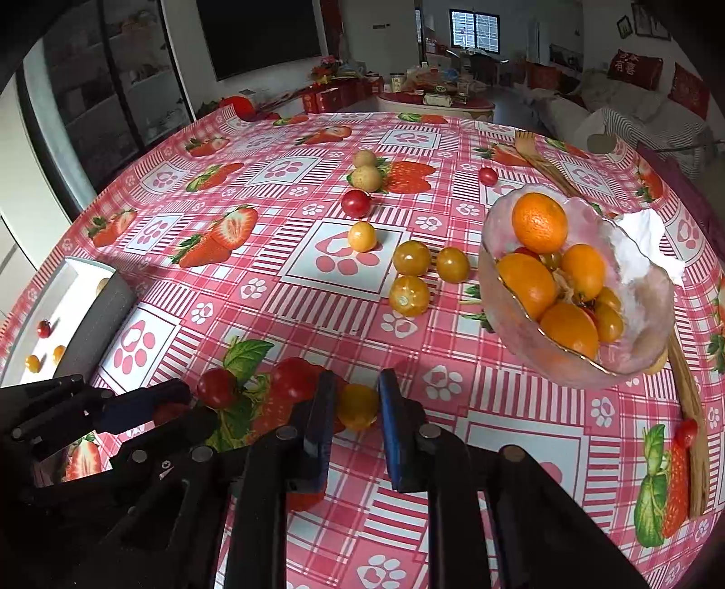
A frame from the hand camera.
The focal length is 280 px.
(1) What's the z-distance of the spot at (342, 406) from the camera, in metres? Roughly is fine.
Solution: 0.12 m
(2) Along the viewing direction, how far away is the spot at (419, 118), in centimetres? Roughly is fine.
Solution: 38 cm
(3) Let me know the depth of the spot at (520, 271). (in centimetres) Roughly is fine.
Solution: 12 cm
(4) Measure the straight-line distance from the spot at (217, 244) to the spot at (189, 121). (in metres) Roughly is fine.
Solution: 2.02 m
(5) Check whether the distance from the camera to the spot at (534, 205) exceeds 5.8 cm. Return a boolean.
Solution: True
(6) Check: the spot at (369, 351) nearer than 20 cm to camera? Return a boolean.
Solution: True
